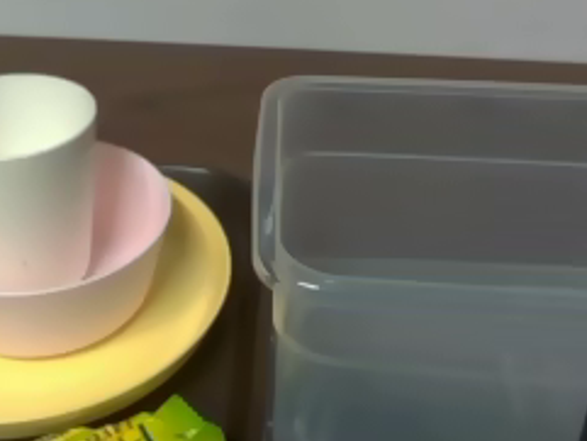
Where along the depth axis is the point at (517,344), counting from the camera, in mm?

Approximately 233 millimeters.

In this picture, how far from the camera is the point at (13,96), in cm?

It's about 33.2 centimeters away.

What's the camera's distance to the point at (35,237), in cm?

Close to 30.7 centimeters.

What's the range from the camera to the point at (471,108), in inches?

Somewhere near 12.9 inches.

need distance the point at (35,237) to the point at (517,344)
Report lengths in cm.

I'd say 18.2 centimeters.

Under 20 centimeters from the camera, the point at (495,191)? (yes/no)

no

